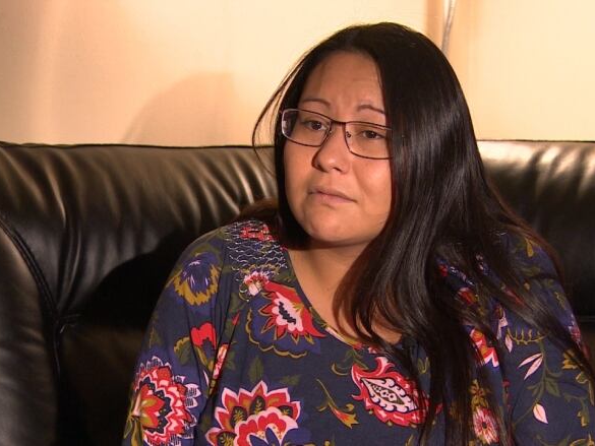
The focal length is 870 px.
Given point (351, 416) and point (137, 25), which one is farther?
point (137, 25)

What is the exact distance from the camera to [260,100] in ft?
6.78

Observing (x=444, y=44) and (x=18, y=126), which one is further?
(x=444, y=44)

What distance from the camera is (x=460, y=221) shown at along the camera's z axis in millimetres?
1239

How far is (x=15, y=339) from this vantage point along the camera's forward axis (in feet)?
3.98

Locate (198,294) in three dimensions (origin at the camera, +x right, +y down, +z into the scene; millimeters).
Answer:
(-135, 98, 1191)

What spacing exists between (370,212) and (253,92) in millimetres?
975

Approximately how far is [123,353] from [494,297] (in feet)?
1.89

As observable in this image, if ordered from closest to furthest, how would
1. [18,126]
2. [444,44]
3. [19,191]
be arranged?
[19,191] → [18,126] → [444,44]

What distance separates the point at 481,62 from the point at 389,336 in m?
1.32

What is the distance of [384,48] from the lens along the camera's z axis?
1.16 m

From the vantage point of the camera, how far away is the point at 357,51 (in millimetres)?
1181

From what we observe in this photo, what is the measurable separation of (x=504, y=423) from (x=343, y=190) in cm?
38

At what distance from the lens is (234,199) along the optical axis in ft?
5.04

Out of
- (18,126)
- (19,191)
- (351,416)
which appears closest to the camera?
(351,416)

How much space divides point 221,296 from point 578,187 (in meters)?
0.75

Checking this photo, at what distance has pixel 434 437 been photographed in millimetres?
1105

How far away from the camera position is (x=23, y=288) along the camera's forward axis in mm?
1254

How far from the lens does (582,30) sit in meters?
2.19

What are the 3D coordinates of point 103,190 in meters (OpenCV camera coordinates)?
(-0.32, -0.05, 1.41)

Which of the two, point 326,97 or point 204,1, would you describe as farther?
point 204,1

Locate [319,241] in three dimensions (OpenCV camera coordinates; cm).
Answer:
(3, 3, 124)

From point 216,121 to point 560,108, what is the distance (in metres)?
0.89
